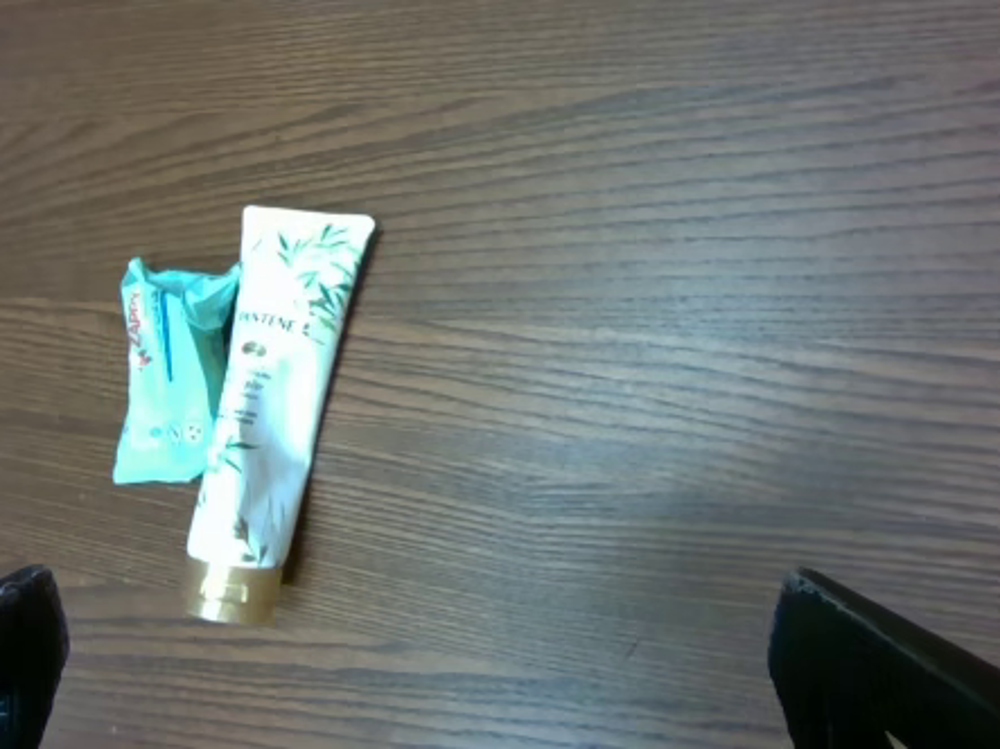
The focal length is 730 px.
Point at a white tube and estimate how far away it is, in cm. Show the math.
Location: (301, 256)
Edge pixels: (240, 620), (310, 213)
Size in the image = √((310 - 240)² + (620 - 213)²) = 413 px
True size ≈ 20.7 cm
Depth = focal length × true size / size in the image = 730 × 20.7 / 413 = 36.6 cm
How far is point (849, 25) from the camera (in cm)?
33.1
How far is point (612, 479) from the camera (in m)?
0.342
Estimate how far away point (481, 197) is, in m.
0.380
